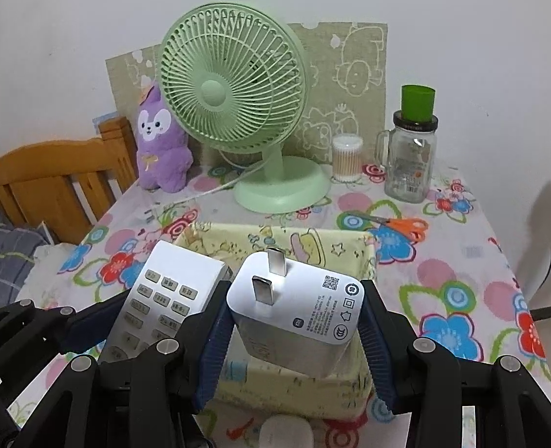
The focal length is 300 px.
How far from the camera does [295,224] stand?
453 mm

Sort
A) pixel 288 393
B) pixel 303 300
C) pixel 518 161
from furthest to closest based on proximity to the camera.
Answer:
pixel 518 161, pixel 288 393, pixel 303 300

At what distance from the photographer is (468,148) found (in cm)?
52.8

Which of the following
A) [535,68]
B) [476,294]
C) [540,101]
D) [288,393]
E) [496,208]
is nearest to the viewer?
[288,393]

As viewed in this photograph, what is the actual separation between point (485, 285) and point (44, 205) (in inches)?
46.73

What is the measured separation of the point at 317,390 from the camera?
0.175 metres

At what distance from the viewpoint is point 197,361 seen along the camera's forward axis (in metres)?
0.075

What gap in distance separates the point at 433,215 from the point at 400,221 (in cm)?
5.9

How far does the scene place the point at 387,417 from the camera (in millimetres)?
218

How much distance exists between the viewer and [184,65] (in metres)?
0.321

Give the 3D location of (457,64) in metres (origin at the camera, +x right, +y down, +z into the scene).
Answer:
(0.341, -0.300, 0.431)

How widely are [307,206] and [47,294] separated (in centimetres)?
46.5

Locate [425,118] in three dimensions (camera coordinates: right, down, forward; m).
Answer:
(0.217, -0.153, 0.380)

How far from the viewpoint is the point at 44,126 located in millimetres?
655

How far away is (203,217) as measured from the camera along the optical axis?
0.498 metres

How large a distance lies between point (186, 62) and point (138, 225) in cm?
30.3

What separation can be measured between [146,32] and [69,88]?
0.926 feet

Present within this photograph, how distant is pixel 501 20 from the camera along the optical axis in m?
0.345

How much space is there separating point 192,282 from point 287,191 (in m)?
0.370

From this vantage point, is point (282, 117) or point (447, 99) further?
point (447, 99)

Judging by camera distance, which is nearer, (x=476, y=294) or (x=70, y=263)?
(x=476, y=294)

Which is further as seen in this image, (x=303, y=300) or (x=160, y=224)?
(x=160, y=224)

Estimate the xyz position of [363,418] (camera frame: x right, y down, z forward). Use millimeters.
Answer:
(76, 178, 222)
